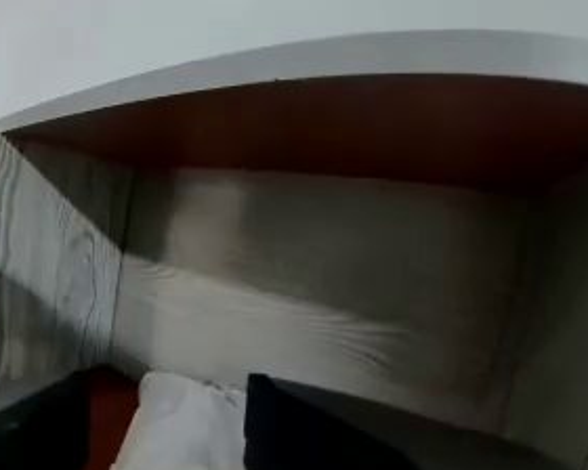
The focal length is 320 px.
Input: From this vantage point, how far off is the spot at pixel (196, 269)?
Output: approx. 244 millimeters
Input: Work out whether the spot at pixel (343, 74) or the spot at pixel (442, 368) is the more distant one.
Output: the spot at pixel (442, 368)
Input: how far the spot at pixel (47, 257) from the spot at pixel (414, 395)
Output: approx. 273 millimeters
Input: For this image, determine the depth of the spot at pixel (47, 257).
Output: approx. 190 millimeters
Input: The spot at pixel (343, 74) to the spot at pixel (196, 269), how far?
Output: approx. 199 millimeters
Input: Find the real distance, not the image one, between the spot at pixel (442, 368) and the spot at pixel (282, 158).
Output: approx. 157 millimeters
